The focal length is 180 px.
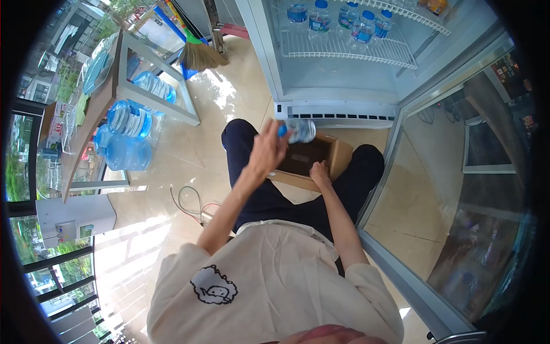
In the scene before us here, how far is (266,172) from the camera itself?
1.325ft

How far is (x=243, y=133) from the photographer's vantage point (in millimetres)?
611

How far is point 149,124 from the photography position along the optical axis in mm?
1147

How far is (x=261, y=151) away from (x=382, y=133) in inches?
42.57

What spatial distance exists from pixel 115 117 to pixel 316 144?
4.858ft

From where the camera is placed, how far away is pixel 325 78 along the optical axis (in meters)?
0.647

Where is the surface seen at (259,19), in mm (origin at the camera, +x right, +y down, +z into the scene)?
(-29, -306, 255)

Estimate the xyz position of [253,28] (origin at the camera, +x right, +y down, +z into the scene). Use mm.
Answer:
(-43, -302, 278)

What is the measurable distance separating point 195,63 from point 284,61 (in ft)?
2.895

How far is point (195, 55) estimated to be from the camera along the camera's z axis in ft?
3.372

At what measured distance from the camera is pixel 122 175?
3.832 ft

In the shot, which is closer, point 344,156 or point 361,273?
point 361,273

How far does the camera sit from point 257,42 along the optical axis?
326mm

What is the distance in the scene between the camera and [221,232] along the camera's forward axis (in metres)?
0.392

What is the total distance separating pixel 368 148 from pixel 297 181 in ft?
2.071

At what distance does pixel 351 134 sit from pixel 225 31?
38.89 inches

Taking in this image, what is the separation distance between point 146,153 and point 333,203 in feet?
4.339

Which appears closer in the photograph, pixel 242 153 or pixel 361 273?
pixel 361 273

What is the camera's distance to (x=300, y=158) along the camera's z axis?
1.016 meters

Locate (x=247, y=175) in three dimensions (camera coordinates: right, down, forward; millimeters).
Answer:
(-60, 9, 409)
